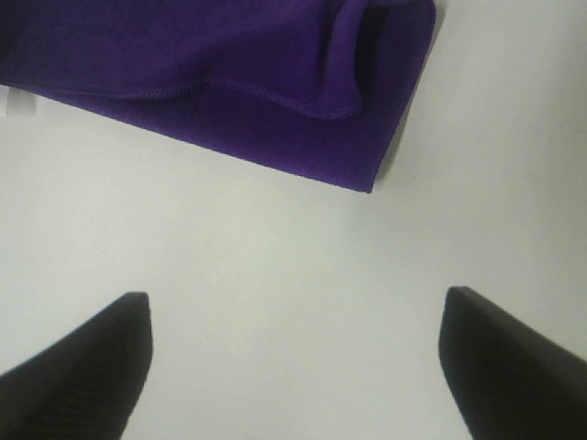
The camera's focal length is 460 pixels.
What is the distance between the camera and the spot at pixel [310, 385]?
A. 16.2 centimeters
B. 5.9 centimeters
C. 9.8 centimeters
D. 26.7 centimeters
D
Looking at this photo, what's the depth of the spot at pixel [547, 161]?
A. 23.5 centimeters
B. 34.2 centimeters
A
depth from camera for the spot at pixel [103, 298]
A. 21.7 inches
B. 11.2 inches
B
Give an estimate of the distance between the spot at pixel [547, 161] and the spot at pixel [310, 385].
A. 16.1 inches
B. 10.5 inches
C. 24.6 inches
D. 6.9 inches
D
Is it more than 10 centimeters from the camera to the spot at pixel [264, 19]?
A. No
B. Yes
B
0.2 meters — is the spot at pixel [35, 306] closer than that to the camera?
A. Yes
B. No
B
